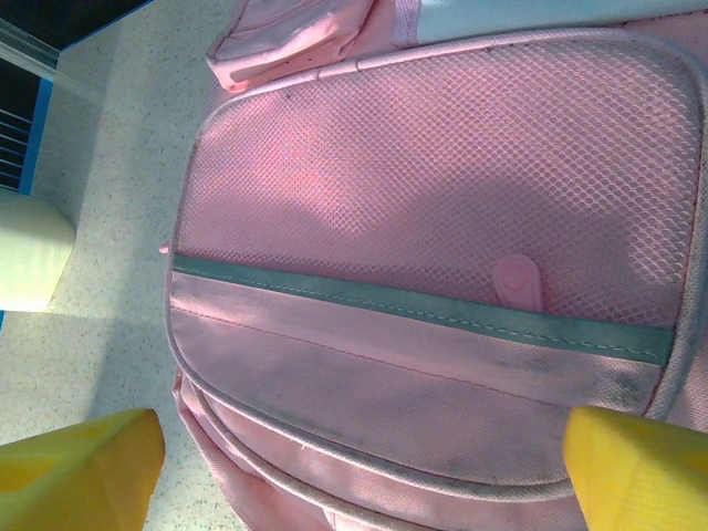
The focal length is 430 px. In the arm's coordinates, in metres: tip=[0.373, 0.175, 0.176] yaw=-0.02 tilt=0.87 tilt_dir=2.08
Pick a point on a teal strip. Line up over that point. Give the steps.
Teal strip: pixel (625, 342)
Spot straight below the gripper: (446, 415)
Gap right in the picture ≈ 0.052 m
Gap up in the picture ≈ 0.020 m
Picture right, in the arm's axes = (cos(yaw), sin(yaw)) = (cos(-0.02), sin(-0.02)) = (1.000, -0.020)
Picture up, in the arm's axes = (-sin(yaw), cos(yaw)) = (0.020, 1.000)
Move = gap right × picture right + gap up × picture up = 0.052 × (1.000, -0.020) + 0.020 × (0.020, 1.000) = (0.052, 0.019) m
Target = tip + move = (0.373, 0.175) + (0.052, 0.019) = (0.425, 0.194) m
Length of the move = √(0.052² + 0.019²) = 0.055 m
Lined up before the move (within 0.02 m)? 0.055 ≥ 0.02, so no
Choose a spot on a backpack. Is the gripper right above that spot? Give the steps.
Backpack: pixel (438, 246)
Spot straight below the gripper: (446, 415)
Gap right in the picture ≈ 0.001 m
Gap up in the picture ≈ 0.056 m
Picture right, in the arm's axes = (cos(yaw), sin(yaw)) = (cos(-0.02), sin(-0.02)) = (1.000, -0.020)
Picture up, in the arm's axes = (-sin(yaw), cos(yaw)) = (0.020, 1.000)
Move = gap right × picture right + gap up × picture up = 0.001 × (1.000, -0.020) + 0.056 × (0.020, 1.000) = (0.002, 0.056) m
Target = tip + move = (0.373, 0.175) + (0.002, 0.056) = (0.375, 0.231) m
Length of the move = √(0.002² + 0.056²) = 0.056 m
Lined up (within 0.02 m)? 0.056 ≥ 0.02, so no
